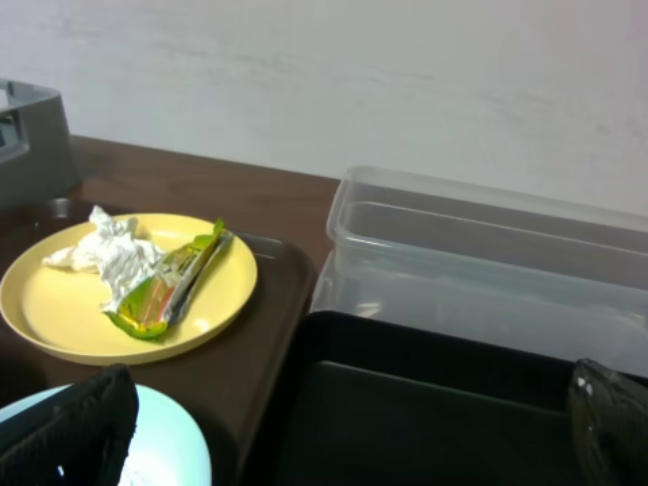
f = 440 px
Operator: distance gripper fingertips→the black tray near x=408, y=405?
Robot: 0.224 m
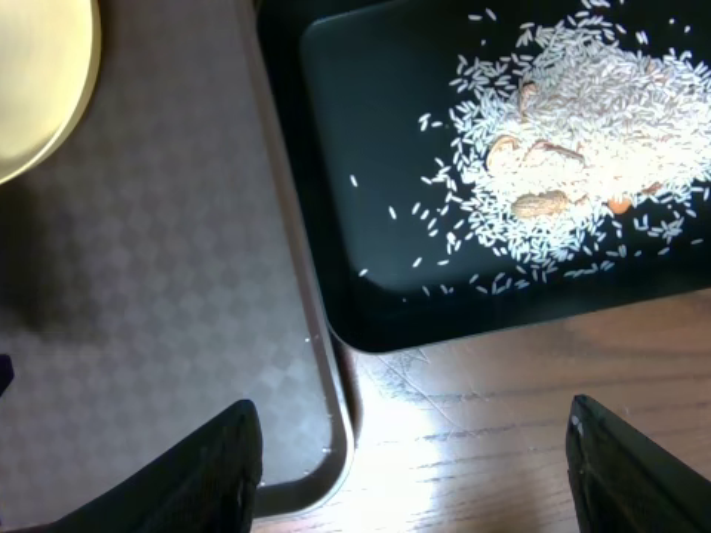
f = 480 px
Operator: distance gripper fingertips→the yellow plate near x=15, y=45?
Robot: 0.317 m
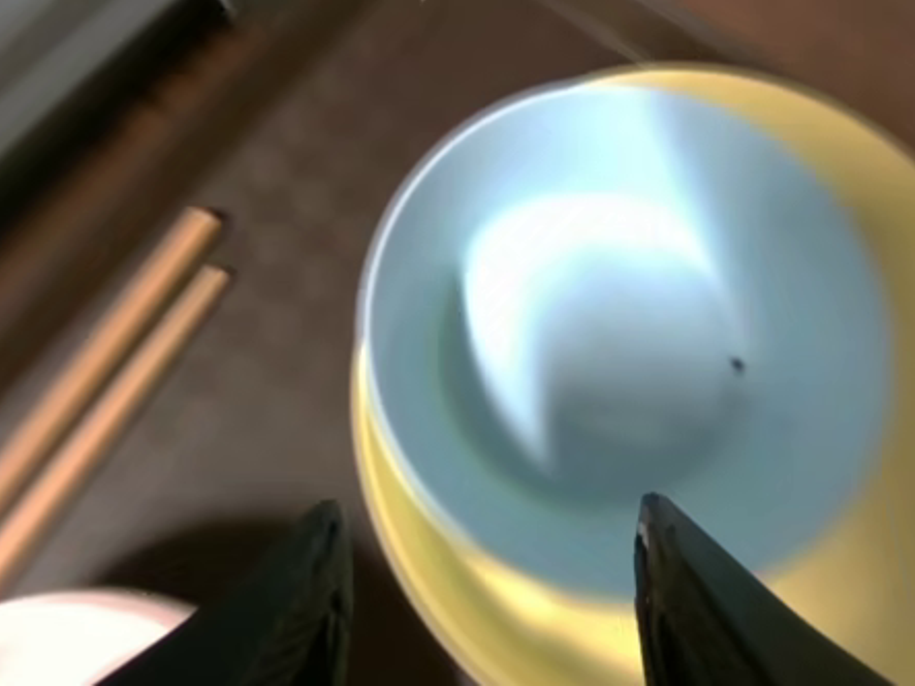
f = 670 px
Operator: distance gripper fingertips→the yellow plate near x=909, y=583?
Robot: 0.149 m
